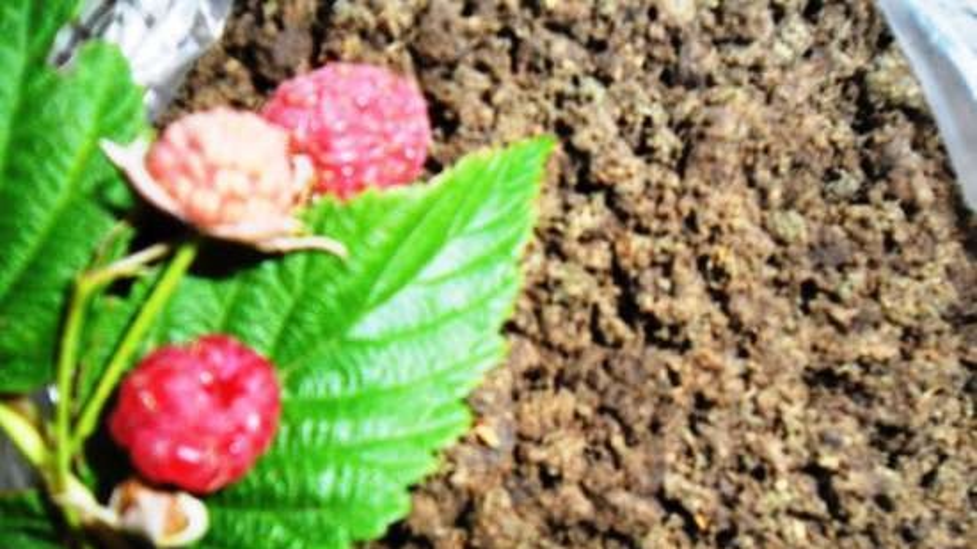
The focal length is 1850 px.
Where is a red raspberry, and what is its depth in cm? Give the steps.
Pixel: (198, 413)
Edges: (121, 445), (276, 379)
Span in pixels = √((276 - 121)² + (445 - 379)²) = 168 px
Physical span ≈ 1.6 cm
Distance from the camera = focal length × physical span / span in pixels = 1850 × 1.6 / 168 = 17.6 cm
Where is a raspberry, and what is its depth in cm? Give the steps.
Pixel: (226, 178)
Edges: (103, 143), (341, 249)
Span in pixels = √((341 - 103)² + (249 - 143)²) = 261 px
Physical span ≈ 2.5 cm
Distance from the camera = focal length × physical span / span in pixels = 1850 × 2.5 / 261 = 17.7 cm
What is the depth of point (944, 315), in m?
0.219
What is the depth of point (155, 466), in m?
0.177
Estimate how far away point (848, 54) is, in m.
0.223
